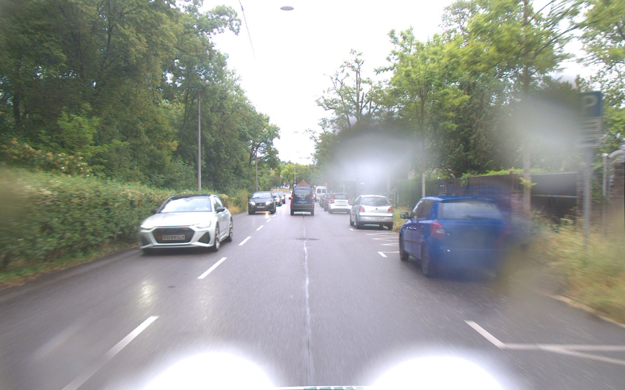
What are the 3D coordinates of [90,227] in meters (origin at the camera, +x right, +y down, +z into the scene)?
(-5.20, 0.79, 12.06)

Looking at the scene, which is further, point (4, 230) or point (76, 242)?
point (76, 242)

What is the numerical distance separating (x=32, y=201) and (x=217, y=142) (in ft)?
176

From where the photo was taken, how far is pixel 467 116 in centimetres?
2996

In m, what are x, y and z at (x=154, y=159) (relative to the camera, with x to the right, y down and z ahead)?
(-14.82, -2.80, 47.67)

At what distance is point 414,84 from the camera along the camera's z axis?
67.3 ft

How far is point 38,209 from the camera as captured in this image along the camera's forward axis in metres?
9.68

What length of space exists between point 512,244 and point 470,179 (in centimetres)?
1704

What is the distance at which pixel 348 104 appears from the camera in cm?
4760

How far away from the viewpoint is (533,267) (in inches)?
371

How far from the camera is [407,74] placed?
19.9m

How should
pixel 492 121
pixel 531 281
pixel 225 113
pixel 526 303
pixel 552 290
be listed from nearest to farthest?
pixel 526 303 < pixel 552 290 < pixel 531 281 < pixel 492 121 < pixel 225 113

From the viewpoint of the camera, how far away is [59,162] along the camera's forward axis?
22.9m

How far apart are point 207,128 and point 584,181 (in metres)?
49.3

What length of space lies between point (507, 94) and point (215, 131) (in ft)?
135

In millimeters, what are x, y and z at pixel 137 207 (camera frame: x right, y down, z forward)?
(-5265, 425, 15390)

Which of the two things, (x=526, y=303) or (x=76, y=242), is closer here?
(x=526, y=303)

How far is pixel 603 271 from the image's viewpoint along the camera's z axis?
7.66m

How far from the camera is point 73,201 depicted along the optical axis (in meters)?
11.1

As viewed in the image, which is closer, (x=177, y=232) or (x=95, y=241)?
(x=95, y=241)

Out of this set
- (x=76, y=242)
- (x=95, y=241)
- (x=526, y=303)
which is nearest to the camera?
(x=526, y=303)

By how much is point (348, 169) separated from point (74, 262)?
50.7 meters

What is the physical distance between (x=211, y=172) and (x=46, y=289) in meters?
54.9
